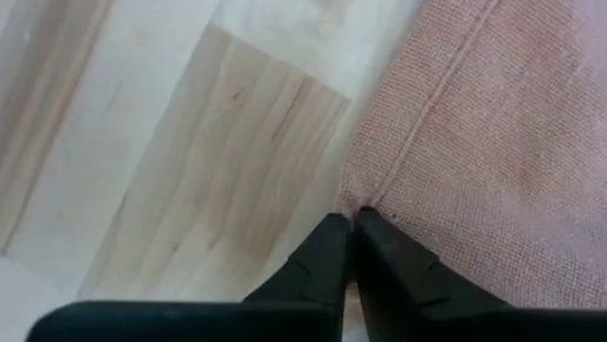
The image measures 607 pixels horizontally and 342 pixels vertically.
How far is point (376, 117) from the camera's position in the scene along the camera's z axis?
0.105 metres

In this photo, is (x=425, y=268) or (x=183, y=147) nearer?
(x=425, y=268)

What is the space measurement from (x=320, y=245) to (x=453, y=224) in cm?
4.4

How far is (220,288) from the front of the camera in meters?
0.111

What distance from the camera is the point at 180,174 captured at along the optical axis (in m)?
0.107

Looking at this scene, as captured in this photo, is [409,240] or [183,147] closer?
[409,240]

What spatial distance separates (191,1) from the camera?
10.0 cm

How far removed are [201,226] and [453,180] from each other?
72 mm

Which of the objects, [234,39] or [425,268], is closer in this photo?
[425,268]

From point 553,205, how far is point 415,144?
42 millimetres

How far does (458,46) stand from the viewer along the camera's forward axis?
0.103 meters

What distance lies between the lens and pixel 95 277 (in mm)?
108

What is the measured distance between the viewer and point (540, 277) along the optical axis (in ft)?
0.345

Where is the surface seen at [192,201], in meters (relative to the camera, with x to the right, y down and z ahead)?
(-0.031, 0.009, 0.108)

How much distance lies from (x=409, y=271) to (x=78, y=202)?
0.292ft

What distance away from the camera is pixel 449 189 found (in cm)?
10.5

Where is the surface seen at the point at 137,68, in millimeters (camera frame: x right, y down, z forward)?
(-44, -27, 101)

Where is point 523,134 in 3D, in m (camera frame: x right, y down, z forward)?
(0.061, -0.010, 0.105)

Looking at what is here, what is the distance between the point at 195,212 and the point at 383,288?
5.8cm

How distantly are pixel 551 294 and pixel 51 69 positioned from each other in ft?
0.489

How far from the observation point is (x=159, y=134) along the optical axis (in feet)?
0.346
